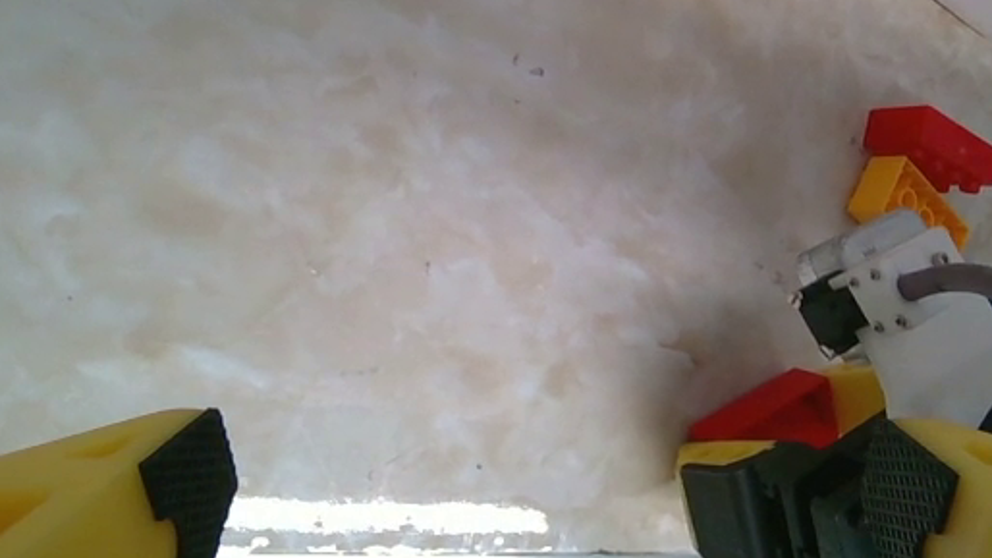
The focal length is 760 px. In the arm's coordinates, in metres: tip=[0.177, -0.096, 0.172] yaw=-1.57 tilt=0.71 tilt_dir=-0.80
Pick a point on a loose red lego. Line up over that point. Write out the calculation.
Loose red lego: at (929, 143)
Where the gripper would land: (272, 291)
Gap right in the image: about 0.282 m
Gap up in the image: about 0.053 m
Image right, in the arm's axes = (cos(yaw), sin(yaw)) = (cos(-1.57), sin(-1.57)) = (0.001, -1.000)
Image up, in the arm's axes = (-sin(yaw), cos(yaw)) = (1.000, 0.001)
Move = gap right * image right + gap up * image up = 0.282 * (0.001, -1.000) + 0.053 * (1.000, 0.001) = (0.053, -0.282) m
New position = tip + move = (0.177, -0.096) + (0.053, -0.282) = (0.230, -0.378) m
Length of the move = sqrt(0.053^2 + (-0.282)^2) = 0.287 m
Already lined up (within 0.02 m)? 0.287 >= 0.02, so no
